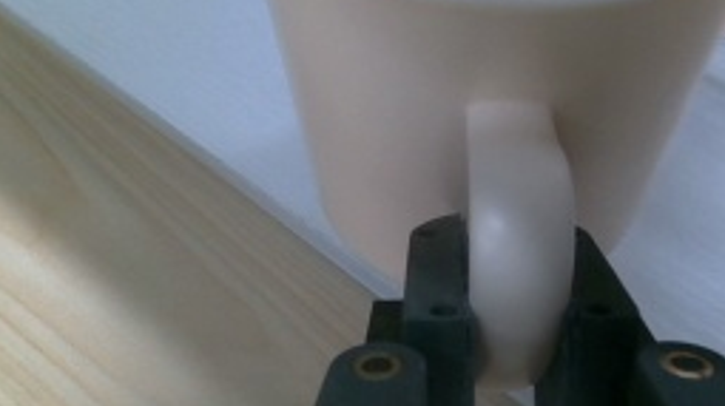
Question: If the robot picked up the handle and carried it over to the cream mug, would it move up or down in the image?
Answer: Up

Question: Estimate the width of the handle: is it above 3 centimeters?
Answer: No

